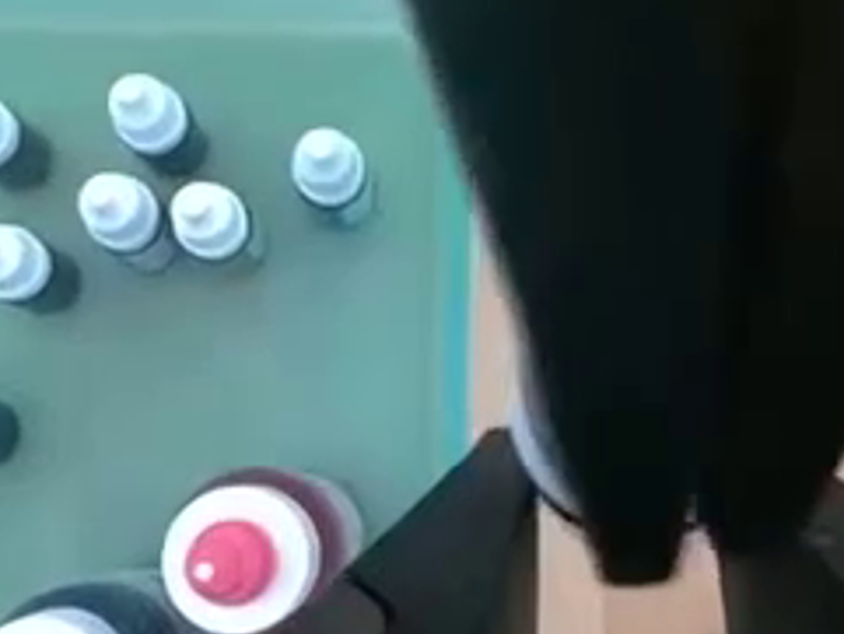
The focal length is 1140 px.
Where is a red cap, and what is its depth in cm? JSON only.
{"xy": [232, 555], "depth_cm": 20.3}
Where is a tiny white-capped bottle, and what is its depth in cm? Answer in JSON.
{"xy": [155, 120], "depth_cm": 28.2}
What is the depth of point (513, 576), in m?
0.080
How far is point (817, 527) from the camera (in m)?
0.084
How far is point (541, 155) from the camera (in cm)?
4.6
